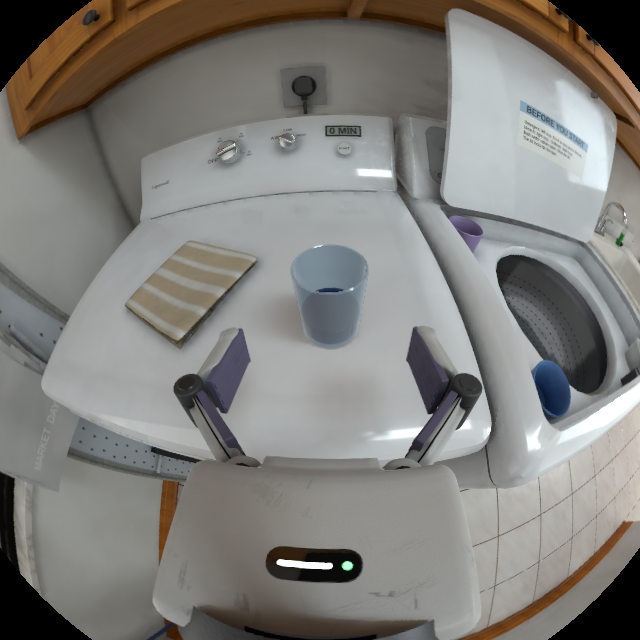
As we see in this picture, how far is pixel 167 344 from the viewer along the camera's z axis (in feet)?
0.762

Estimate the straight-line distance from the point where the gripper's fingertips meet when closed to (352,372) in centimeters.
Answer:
8.1

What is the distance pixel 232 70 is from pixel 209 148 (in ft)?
0.832

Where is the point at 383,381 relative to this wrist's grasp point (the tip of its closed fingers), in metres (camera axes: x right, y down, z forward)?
(0.051, 0.040, 0.063)

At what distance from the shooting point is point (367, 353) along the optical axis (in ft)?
0.710

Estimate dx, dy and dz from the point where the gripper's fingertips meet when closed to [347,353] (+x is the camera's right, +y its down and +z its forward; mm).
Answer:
(21, 17, 82)

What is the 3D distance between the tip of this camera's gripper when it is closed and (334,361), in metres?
0.082

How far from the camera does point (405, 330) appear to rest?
0.229 metres

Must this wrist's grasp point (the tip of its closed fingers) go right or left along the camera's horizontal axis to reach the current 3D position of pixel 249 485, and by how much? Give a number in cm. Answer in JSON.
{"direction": "left", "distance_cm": 2.1}

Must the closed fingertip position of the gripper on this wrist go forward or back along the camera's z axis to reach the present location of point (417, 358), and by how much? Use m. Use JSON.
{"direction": "back", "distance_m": 0.018}

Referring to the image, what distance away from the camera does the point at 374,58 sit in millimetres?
313

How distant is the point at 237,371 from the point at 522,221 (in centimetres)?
60.7

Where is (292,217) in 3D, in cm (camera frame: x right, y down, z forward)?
(-4.7, -17.6, 37.8)

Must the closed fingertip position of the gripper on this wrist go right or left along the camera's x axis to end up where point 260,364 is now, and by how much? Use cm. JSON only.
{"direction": "left", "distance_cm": 6.0}

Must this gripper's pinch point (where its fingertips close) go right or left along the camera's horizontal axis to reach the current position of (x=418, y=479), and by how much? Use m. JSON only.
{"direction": "right", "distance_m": 0.019}

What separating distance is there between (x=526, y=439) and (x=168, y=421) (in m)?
0.331

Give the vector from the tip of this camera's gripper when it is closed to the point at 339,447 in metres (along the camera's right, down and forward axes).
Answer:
(0.011, 0.085, 0.029)

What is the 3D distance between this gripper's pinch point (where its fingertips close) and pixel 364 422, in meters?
0.084

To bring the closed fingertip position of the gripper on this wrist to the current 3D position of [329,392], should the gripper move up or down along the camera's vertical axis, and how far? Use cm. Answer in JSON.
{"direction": "down", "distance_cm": 4.8}

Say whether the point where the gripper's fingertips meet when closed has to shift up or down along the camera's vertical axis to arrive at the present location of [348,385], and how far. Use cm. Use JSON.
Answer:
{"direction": "down", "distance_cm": 4.3}
